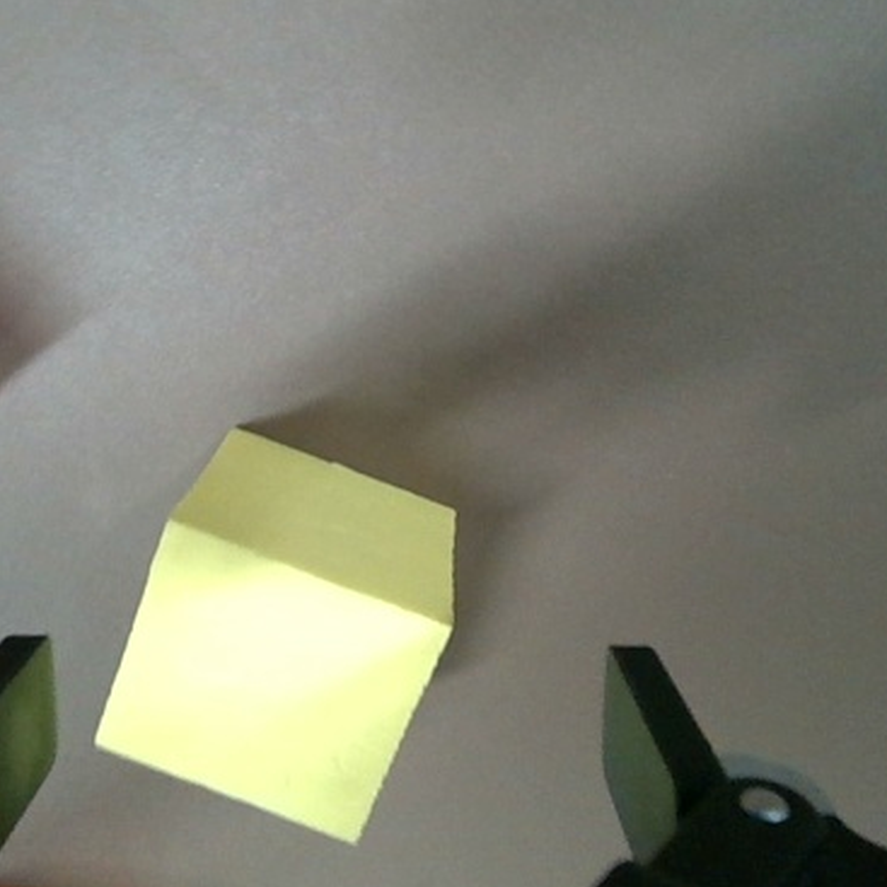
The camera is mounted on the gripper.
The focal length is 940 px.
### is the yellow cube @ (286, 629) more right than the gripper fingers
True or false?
false

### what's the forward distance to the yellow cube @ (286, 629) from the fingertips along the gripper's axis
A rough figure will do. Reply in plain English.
The axial distance from the jaws to the yellow cube @ (286, 629) is 3 cm.

